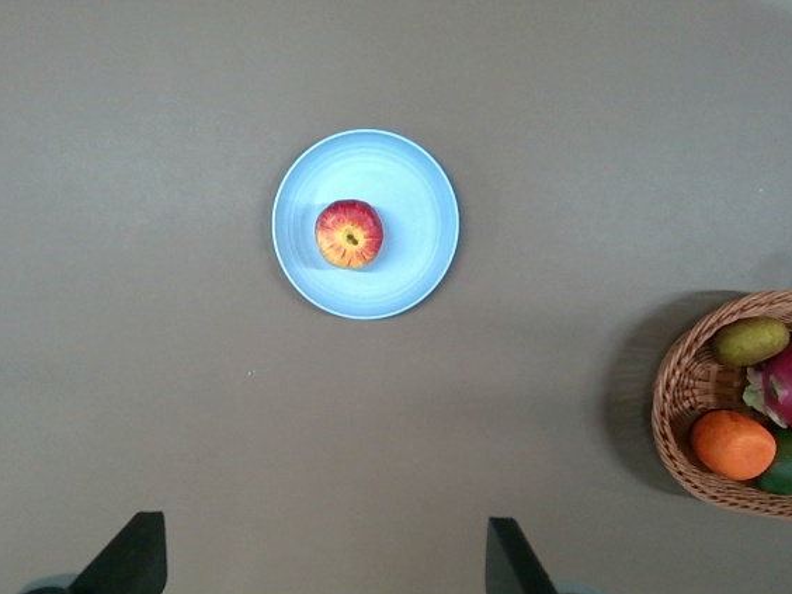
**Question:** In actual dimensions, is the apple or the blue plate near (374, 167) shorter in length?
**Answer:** the apple

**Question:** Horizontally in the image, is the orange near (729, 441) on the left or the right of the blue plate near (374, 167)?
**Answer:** right

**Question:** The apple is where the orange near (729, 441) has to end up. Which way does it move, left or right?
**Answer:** left

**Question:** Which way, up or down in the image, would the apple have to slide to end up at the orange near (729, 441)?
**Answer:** down

